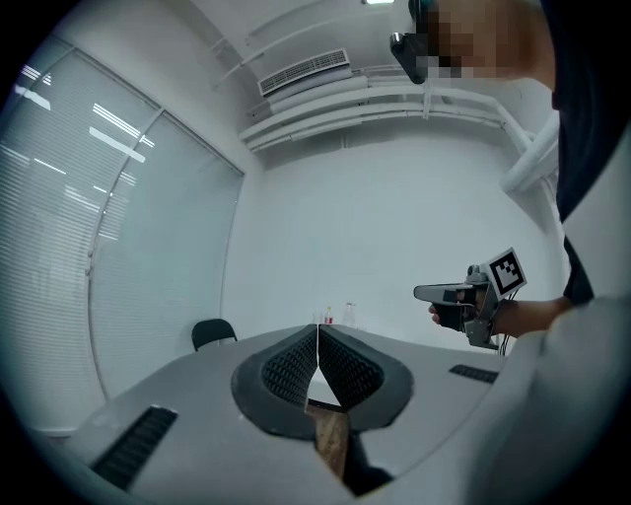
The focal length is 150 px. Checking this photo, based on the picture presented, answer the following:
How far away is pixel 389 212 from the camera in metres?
1.217

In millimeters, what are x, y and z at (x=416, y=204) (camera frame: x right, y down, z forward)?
(881, -418, 1142)

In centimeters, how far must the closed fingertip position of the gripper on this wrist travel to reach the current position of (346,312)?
112.5

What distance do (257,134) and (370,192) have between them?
1605 mm

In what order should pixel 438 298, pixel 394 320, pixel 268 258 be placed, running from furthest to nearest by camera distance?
pixel 268 258, pixel 394 320, pixel 438 298

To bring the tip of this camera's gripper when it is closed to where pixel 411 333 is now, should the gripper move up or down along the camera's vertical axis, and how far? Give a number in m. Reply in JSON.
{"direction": "down", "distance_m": 0.573}

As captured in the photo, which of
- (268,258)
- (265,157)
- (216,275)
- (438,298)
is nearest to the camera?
(438,298)

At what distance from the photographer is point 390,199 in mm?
1238

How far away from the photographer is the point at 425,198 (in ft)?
3.682

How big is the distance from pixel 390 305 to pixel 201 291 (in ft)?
5.297

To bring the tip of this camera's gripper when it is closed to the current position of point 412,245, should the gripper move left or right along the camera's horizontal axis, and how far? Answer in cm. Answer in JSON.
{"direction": "right", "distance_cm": 76.9}

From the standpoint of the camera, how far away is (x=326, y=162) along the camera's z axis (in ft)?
5.274

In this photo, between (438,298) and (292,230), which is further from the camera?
(292,230)

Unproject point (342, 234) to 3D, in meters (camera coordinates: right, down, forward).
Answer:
(0.232, -0.159, 1.327)

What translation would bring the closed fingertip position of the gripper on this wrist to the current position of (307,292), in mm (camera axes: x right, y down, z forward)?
(-97, 315, 1205)

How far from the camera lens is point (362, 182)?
138.0 centimetres

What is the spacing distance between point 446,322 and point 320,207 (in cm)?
140.7

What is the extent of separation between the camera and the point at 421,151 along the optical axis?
1.223 m

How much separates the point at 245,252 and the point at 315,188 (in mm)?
1093

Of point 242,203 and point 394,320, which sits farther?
point 242,203

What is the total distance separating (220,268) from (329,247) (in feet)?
3.624

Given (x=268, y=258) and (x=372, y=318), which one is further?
(x=268, y=258)

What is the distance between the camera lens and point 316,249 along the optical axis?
1382 millimetres

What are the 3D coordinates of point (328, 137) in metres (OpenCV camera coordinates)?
(0.160, -1.547, 1.720)

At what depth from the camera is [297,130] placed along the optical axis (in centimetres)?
146.2

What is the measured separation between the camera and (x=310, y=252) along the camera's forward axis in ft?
4.589

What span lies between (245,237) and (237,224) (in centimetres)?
18.1
